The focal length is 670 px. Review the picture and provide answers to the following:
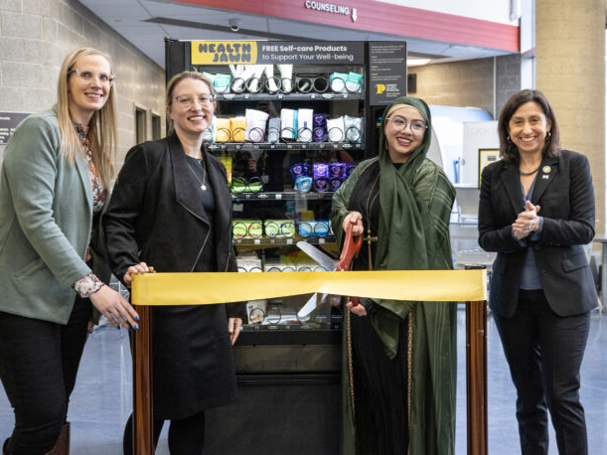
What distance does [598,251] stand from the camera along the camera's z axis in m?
8.15

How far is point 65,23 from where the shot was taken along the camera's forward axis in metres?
6.67

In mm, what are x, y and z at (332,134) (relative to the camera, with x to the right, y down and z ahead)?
(157, -506, 3678)

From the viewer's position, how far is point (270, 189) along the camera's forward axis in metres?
3.75

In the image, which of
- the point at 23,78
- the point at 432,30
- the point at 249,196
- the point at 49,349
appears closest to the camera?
the point at 49,349

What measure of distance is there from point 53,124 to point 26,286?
0.51m

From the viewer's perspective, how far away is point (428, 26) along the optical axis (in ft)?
33.9

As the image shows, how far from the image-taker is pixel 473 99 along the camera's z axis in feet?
42.0

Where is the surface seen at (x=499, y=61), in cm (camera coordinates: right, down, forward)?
(357, -304, 1235)

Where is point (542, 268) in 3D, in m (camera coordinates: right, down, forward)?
(0.93, 0.16, 2.63)

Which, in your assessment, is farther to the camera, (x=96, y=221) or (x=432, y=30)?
(x=432, y=30)

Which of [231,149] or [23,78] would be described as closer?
[231,149]

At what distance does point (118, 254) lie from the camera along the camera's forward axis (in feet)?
7.32

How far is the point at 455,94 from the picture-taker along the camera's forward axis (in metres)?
13.0

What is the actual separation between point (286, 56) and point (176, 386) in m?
1.94

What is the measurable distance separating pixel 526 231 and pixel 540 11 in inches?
263

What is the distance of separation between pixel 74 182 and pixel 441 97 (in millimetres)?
11791

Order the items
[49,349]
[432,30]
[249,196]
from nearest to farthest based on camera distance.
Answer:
1. [49,349]
2. [249,196]
3. [432,30]

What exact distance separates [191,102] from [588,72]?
7.08 m

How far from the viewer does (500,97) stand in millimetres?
12398

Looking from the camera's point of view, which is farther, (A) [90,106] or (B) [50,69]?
(B) [50,69]

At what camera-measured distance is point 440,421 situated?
260 cm

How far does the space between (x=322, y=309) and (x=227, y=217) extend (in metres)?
0.95
